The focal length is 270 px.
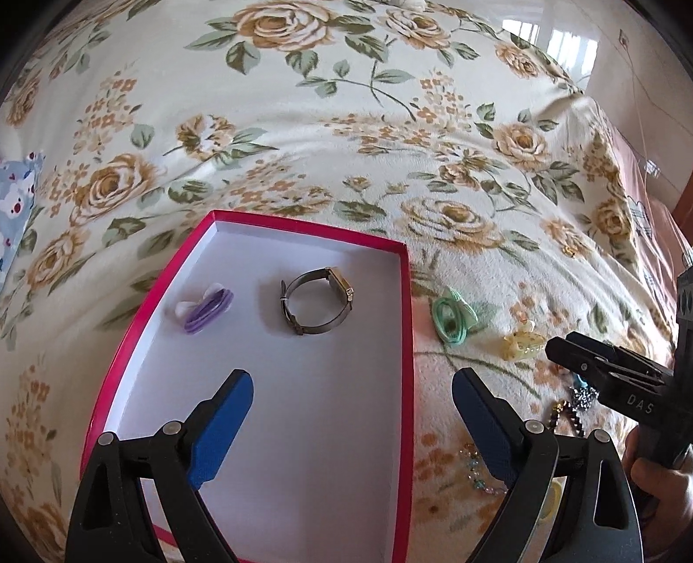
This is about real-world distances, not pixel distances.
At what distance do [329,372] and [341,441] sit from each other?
0.053 metres

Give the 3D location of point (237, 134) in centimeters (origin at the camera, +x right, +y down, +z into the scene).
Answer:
(-18.2, -24.7, 37.7)

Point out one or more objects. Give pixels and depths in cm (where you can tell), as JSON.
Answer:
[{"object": "watch", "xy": [320, 299], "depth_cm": 23.5}, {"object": "purple hair tie", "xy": [206, 310]}]

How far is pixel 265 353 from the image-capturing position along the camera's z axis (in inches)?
7.64

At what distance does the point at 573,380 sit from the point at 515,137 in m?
0.551

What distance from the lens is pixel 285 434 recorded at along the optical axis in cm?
15.6

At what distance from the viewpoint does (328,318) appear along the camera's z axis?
0.733 ft

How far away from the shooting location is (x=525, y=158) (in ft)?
1.629

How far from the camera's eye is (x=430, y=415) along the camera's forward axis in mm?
176

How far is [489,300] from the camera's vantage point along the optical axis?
0.257 meters

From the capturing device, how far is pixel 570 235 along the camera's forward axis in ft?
1.282

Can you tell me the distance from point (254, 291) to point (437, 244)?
8.20 inches

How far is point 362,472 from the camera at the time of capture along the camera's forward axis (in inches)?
5.72

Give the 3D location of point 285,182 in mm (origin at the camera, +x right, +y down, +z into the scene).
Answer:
(-87, -141, 358)

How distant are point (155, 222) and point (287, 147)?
0.785 ft

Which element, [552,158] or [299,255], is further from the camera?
[552,158]

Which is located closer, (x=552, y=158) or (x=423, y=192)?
(x=423, y=192)

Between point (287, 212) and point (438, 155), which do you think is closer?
point (287, 212)
